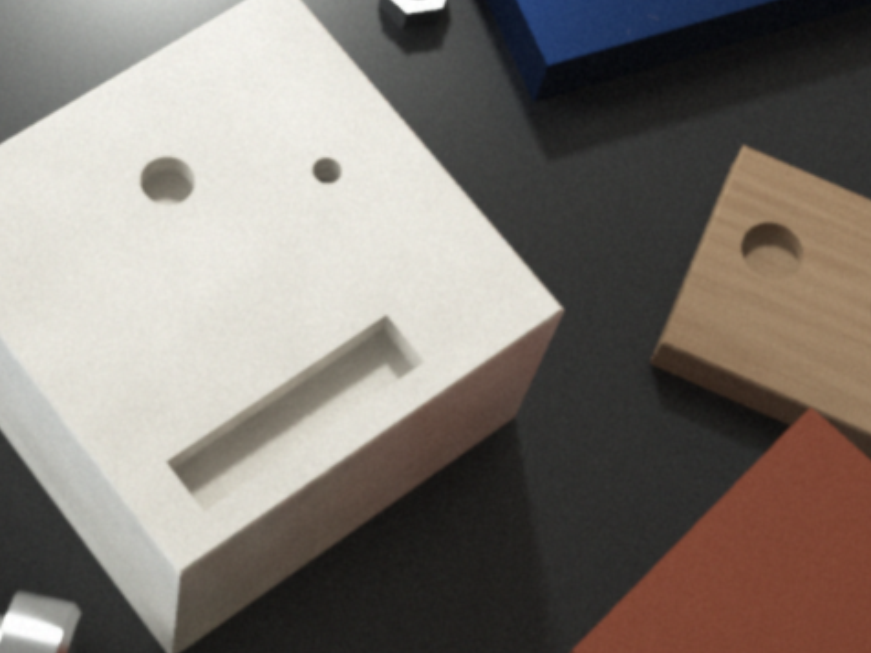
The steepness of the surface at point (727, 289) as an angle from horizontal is 0°.
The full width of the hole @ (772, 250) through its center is 0.012 m.
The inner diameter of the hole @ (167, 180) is 0.009 m.
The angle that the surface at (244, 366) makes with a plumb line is 90°.
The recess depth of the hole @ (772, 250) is 0.004 m.
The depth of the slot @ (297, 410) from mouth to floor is 0.006 m.
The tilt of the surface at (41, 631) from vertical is 74°.
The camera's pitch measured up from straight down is 26°.
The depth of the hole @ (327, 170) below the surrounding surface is 0.008 m.
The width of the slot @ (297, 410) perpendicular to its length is 0.011 m.
